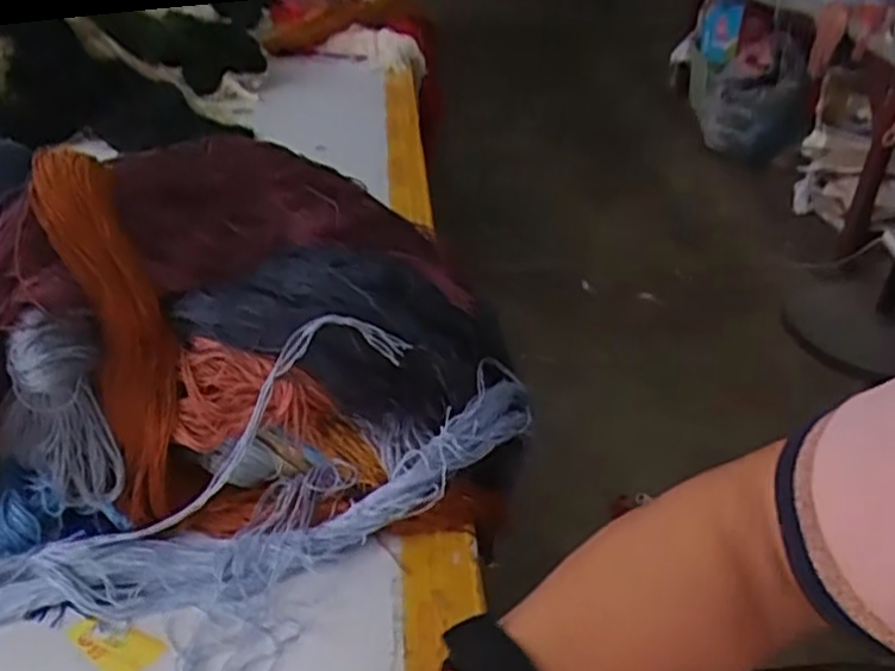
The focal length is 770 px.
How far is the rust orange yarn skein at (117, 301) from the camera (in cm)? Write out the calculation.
Edges: (55, 148), (167, 513)
Actual size ≈ 21.5 cm
Size in the image = sqrt((167 - 55)^2 + (513 - 148)^2) = 382 px
Depth = focal length * actual size / size in the image = 770 * 21.5 / 382 = 43.3 cm
